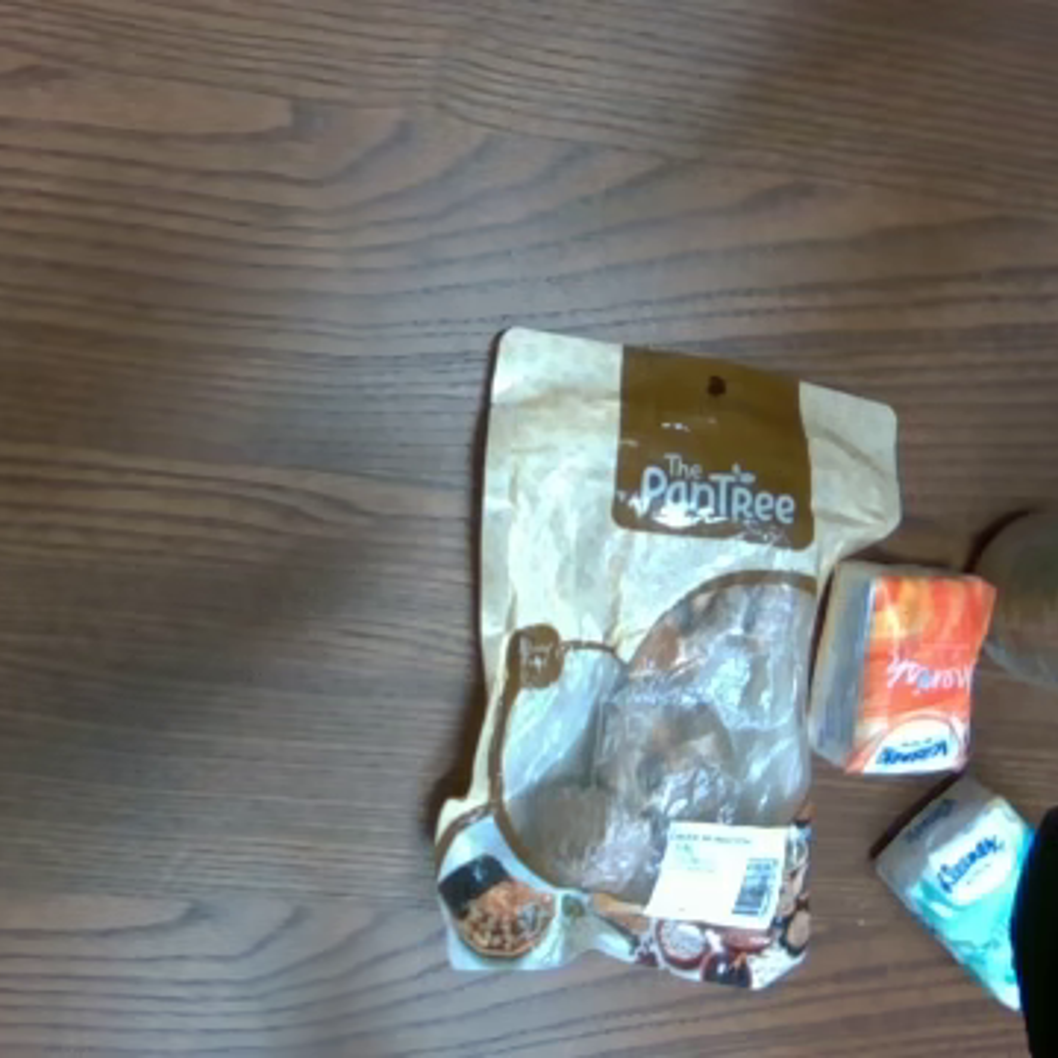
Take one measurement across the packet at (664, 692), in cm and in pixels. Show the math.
Real size: about 21.3 cm
Opposite edges: (631, 959), (706, 362)
Apparent size = sqrt((706 - 631)^2 + (959 - 362)^2) = 602 px
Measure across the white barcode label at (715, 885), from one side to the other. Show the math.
Real size: about 3.5 cm
Opposite edges: (711, 924), (722, 828)
Apparent size = sqrt((722 - 711)^2 + (924 - 828)^2) = 97 px
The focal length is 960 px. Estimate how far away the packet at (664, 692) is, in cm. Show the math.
Depth = focal length * real size / apparent size = 960 * 21.3 / 602 = 34.0 cm
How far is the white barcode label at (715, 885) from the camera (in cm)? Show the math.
Depth = focal length * real size / apparent size = 960 * 3.5 / 97 = 34.6 cm
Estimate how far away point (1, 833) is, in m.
0.338
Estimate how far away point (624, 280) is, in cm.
33.6
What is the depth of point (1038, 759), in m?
0.382
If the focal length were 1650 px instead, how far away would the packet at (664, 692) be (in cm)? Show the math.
Depth = focal length * real size / apparent size = 1650 * 21.3 / 602 = 58.4 cm
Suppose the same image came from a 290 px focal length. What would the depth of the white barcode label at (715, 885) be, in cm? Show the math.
Depth = focal length * real size / apparent size = 290 * 3.5 / 97 = 10.5 cm
